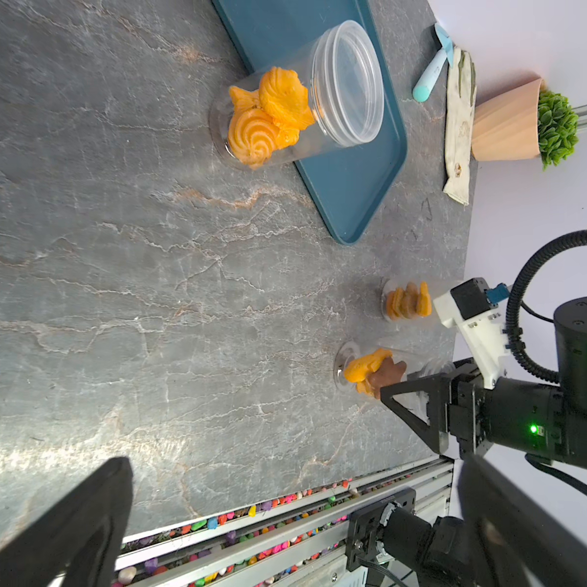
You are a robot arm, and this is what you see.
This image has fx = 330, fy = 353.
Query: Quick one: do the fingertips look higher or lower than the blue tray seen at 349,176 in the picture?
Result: Lower
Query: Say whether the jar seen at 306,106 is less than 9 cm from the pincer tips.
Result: Nope
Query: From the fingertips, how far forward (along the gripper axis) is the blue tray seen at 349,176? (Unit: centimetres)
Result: 35 cm
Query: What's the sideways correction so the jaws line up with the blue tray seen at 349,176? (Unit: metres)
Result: Right: 0.08 m
